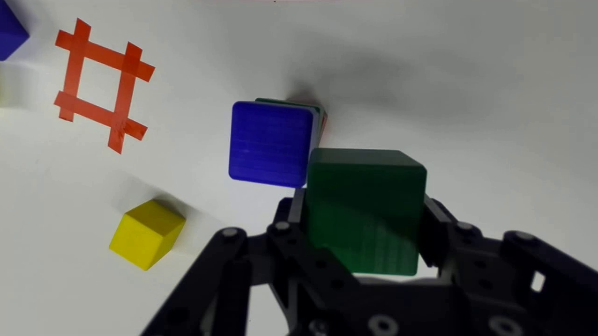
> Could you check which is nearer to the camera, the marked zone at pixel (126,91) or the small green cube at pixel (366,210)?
the small green cube
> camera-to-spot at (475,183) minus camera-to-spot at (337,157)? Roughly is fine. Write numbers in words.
one hundred seventy-five millimetres
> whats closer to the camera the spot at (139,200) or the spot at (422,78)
the spot at (422,78)
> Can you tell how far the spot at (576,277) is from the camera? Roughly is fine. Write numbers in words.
ninety-nine millimetres
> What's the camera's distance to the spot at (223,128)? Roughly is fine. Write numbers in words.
three hundred fifty-one millimetres
